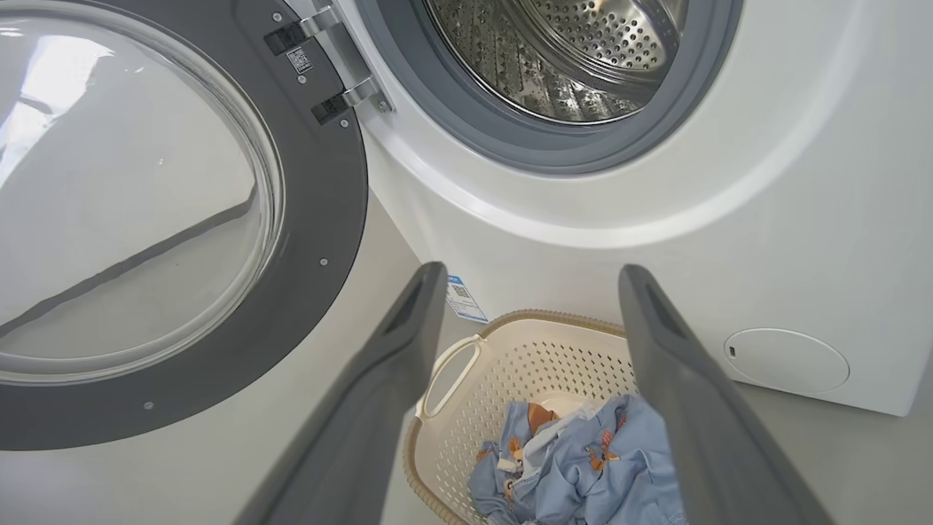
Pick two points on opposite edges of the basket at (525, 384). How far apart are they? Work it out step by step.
Actual size ~ 25.1 cm
Edges: (409, 484), (600, 321)
Size in pixels = sqrt((600 - 409)**2 + (484 - 321)**2) = 251 px
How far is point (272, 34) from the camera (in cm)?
40.0
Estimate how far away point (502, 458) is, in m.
0.50
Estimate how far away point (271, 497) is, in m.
0.06
